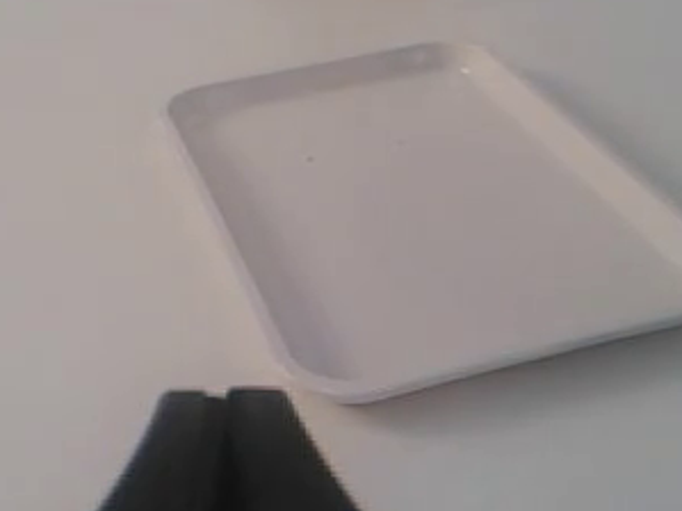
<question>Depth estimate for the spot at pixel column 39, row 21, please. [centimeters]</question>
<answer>~67.0 cm</answer>
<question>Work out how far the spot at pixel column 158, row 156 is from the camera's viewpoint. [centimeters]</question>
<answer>~53.8 cm</answer>
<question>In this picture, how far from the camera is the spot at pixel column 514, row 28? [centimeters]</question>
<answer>~66.1 cm</answer>
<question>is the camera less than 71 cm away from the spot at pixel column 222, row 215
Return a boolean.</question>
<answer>true</answer>
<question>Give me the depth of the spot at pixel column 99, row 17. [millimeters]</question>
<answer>~677 mm</answer>
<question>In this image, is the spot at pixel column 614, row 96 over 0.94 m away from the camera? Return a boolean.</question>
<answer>false</answer>
